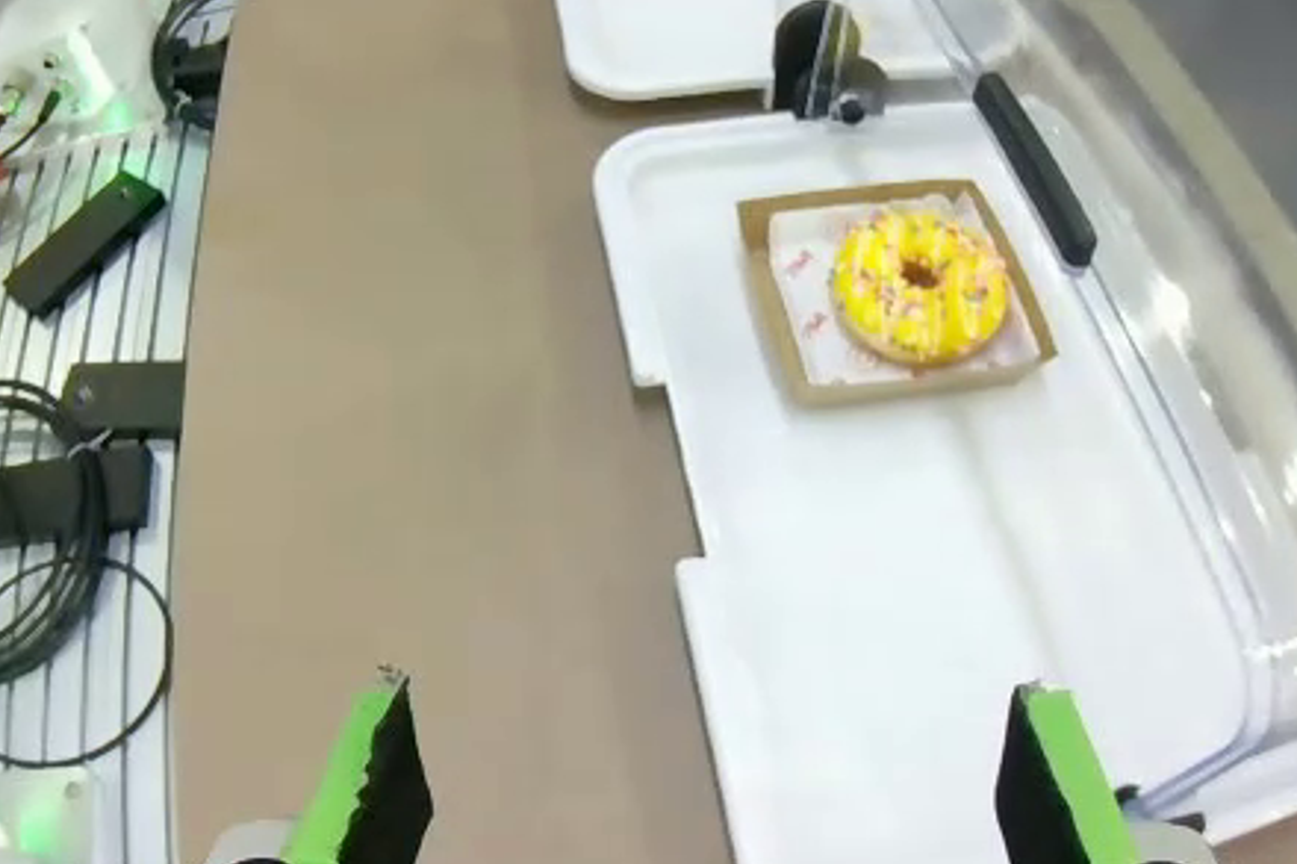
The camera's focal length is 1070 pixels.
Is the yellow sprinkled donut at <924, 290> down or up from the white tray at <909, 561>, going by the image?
up
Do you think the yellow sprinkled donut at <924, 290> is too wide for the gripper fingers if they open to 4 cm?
yes
